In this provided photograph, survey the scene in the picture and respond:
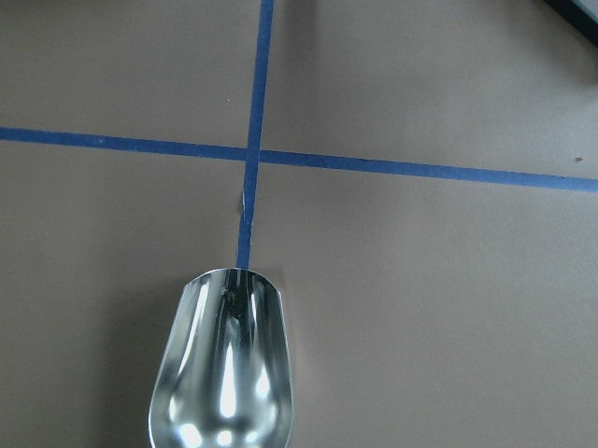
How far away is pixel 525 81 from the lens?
13.70 inches

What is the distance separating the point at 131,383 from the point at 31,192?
0.167 metres

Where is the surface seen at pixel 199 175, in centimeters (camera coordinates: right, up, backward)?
(-7.9, 3.7, -33.9)

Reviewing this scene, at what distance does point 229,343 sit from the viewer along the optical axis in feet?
1.030

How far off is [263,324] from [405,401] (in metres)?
0.127

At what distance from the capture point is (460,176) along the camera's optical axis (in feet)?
1.130

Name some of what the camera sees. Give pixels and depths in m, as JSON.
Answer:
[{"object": "metal scoop", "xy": [225, 373], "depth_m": 0.309}]

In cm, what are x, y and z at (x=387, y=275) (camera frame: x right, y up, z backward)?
(6.9, -4.2, -34.0)

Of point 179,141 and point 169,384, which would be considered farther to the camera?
point 179,141

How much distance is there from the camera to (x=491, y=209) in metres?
0.344

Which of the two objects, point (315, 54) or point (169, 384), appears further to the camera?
point (315, 54)

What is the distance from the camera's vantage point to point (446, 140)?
34.5 centimetres

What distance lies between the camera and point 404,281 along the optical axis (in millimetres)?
340

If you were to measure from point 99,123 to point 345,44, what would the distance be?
0.204 m

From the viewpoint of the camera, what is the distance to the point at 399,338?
339mm

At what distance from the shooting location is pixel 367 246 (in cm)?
34.1

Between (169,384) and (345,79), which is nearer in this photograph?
(169,384)

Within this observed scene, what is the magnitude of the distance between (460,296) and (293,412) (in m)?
0.159
